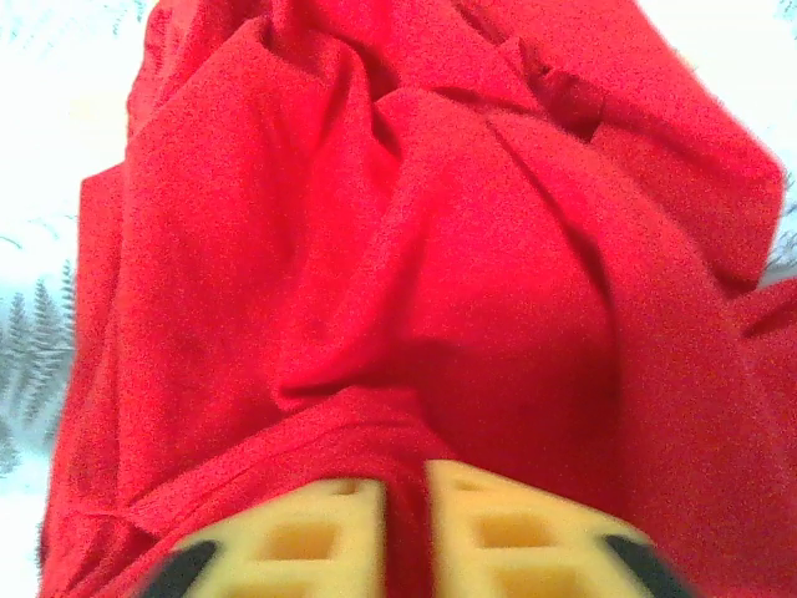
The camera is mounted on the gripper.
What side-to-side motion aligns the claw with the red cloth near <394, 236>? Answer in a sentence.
I need to move sideways to line up with the red cloth near <394, 236>, and the move is 3 millimeters left.

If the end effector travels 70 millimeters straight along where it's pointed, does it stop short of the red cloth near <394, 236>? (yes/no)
no

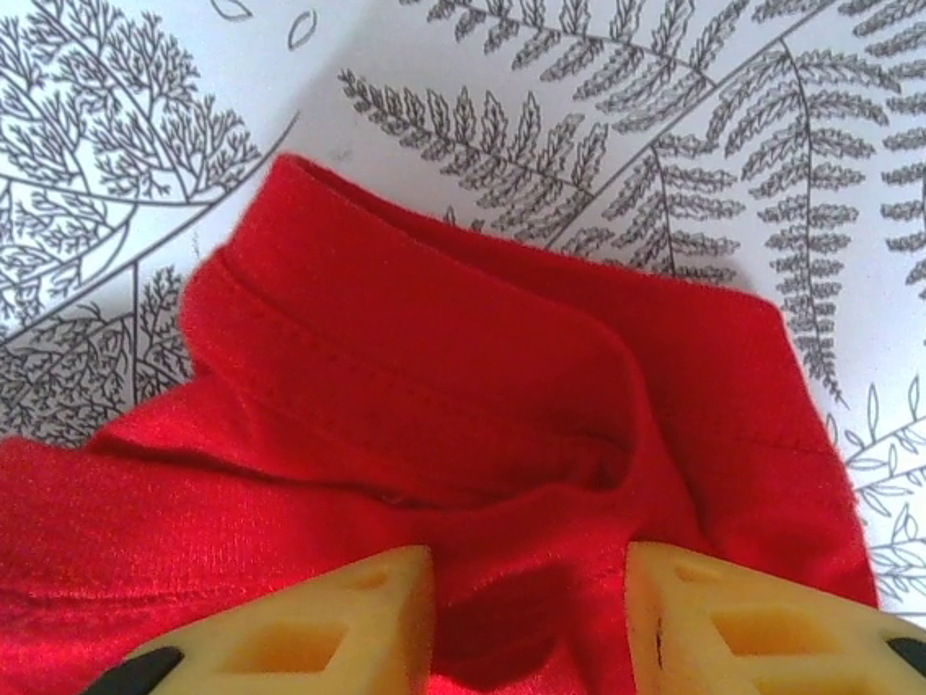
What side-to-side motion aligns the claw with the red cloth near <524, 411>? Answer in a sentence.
I need to move sideways to line up with the red cloth near <524, 411>, and the move is 1 millimeter left.

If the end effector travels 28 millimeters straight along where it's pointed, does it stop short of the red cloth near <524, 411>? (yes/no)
no

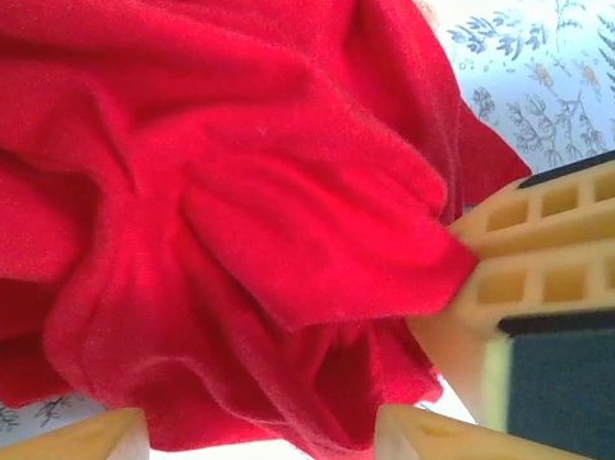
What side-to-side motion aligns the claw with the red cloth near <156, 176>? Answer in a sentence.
I need to move sideways to line up with the red cloth near <156, 176>, and the move is 27 millimeters left.

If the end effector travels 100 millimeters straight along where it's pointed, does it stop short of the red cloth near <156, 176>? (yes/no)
no

